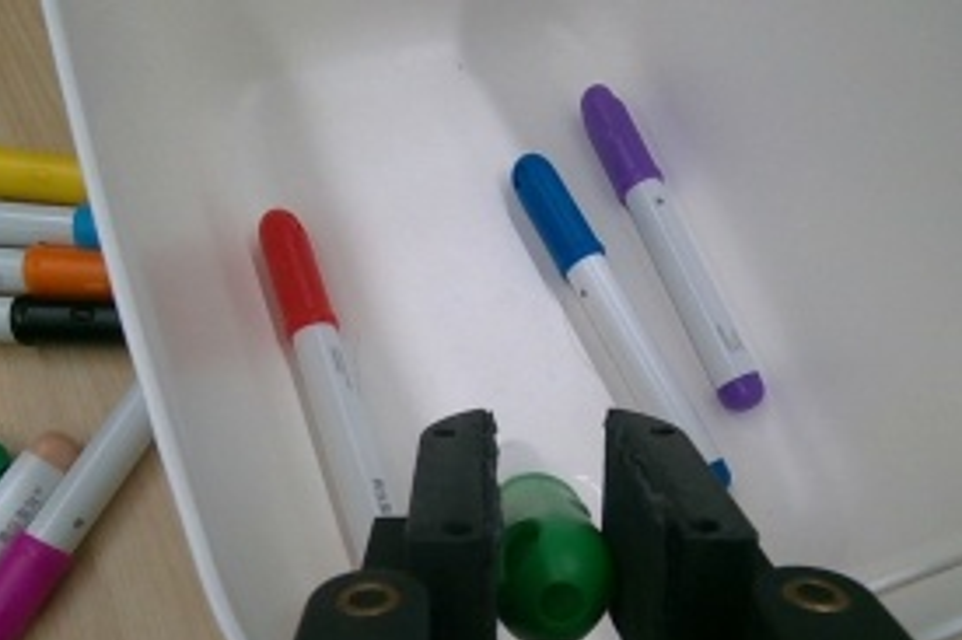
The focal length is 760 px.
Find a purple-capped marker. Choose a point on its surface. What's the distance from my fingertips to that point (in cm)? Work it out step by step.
Where the fingertips would meet: at (544, 464), depth ≈ 11.2 cm
Purple-capped marker: at (627, 162), depth ≈ 27.7 cm
Forward = object depth − fingertip depth = 27.7 − 11.2 = 16.5 cm
Right of the fingertips ≈ 4.3 cm
Down from the fingertips ≈ -10.0 cm
Total distance = √(forward² + right² + down²) = √(16.5² + 4.3² + (-10.0)²) = 19.8 cm
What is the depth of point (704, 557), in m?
0.075
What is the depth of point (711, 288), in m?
0.267
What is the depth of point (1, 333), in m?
0.240
